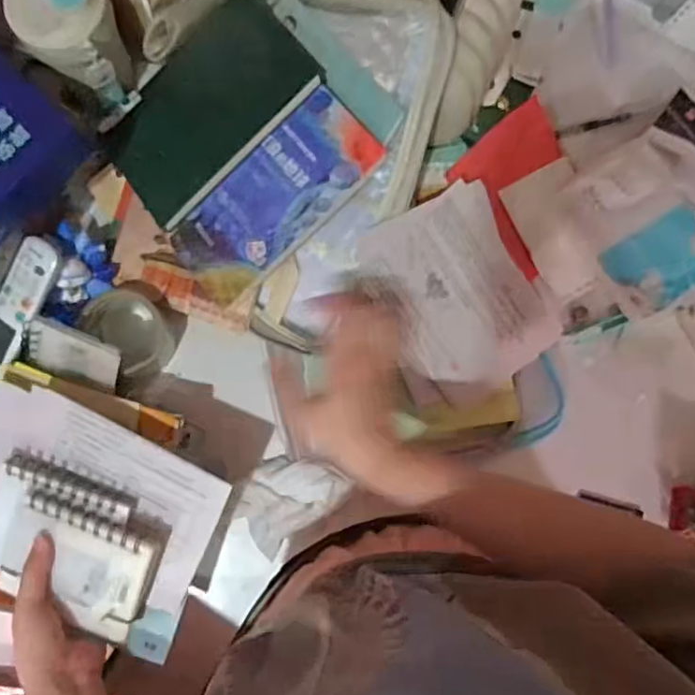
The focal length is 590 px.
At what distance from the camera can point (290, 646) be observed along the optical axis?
1.289 feet

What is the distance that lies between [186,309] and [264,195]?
143mm

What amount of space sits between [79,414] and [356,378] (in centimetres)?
25.9

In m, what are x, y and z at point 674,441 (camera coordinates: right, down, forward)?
(0.356, 0.107, 0.680)

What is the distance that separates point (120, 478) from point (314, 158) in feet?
1.15

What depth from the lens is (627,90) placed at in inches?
28.15

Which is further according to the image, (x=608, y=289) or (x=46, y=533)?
(x=608, y=289)

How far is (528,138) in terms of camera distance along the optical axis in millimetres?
661

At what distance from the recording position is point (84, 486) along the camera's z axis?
50.3cm

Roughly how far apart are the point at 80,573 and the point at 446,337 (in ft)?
1.33

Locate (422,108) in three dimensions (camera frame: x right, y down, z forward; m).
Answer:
(0.063, -0.210, 0.543)

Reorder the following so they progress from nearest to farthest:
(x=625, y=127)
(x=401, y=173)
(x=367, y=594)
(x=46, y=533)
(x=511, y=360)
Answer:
(x=367, y=594)
(x=46, y=533)
(x=401, y=173)
(x=511, y=360)
(x=625, y=127)

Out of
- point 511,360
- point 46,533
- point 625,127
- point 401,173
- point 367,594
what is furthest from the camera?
point 625,127

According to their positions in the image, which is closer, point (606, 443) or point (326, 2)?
point (326, 2)

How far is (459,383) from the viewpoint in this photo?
2.039ft

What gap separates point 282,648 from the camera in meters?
0.40

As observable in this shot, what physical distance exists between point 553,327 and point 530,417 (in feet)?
0.32

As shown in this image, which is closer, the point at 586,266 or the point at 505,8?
the point at 505,8

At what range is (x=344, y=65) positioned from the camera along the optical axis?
57.6 centimetres

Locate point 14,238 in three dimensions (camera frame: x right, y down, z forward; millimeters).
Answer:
(-338, -108, 575)

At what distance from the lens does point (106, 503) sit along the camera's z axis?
497 mm

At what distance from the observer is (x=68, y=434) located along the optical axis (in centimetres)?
52.2

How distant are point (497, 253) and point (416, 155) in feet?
0.42
